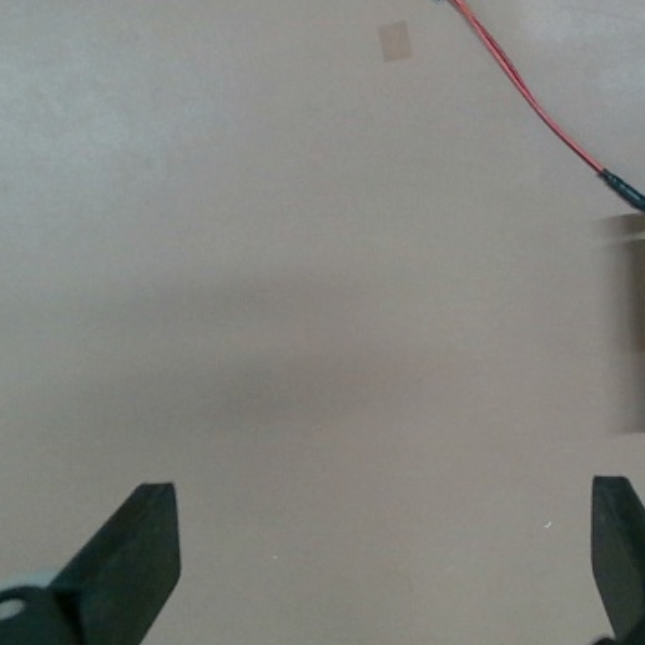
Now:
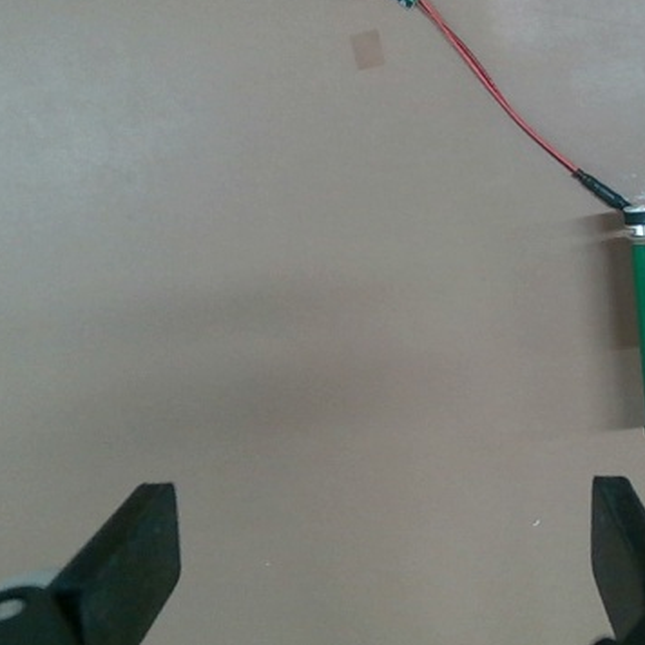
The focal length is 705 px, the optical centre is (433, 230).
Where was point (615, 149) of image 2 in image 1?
[642, 150]
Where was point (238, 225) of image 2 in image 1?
[257, 215]
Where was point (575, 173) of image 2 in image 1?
[601, 172]
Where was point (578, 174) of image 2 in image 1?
[604, 174]
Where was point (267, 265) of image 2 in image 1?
[285, 256]
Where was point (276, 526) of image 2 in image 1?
[285, 520]
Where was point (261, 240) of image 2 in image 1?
[281, 230]
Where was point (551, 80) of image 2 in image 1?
[580, 78]
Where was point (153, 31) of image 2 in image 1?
[178, 15]
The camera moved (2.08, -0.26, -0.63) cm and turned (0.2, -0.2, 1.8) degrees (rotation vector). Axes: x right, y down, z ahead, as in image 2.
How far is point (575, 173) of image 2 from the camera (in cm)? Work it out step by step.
Match in image 1: (601, 172)
Lens distortion: small
With the camera's turn undone = (601, 172) rotated by (-0.2, 0.2, -1.8) degrees = (602, 169)
Shift in x = 602 - 575 = 27 px
Pixels from centre = 602 - 433 = 169 px
Depth = (focal length × move right - pixels from centre × move ahead) / shift = (705 × 2.08 - 169 × (-0.63)) / 27 = (1466.4 - (-106.47)) / 27 = 1572.87 / 27 = 58.3 cm
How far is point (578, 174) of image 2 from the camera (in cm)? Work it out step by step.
Match in image 1: (604, 174)
Lens distortion: small
With the camera's turn undone = (604, 174) rotated by (-0.2, 0.2, -1.8) degrees = (605, 171)
Shift in x = 605 - 578 = 27 px
Pixels from centre = 605 - 433 = 172 px
Depth = (focal length × move right - pixels from centre × move ahead) / shift = (705 × 2.08 - 172 × (-0.63)) / 27 = (1466.4 - (-108.36)) / 27 = 1574.76 / 27 = 58.3 cm
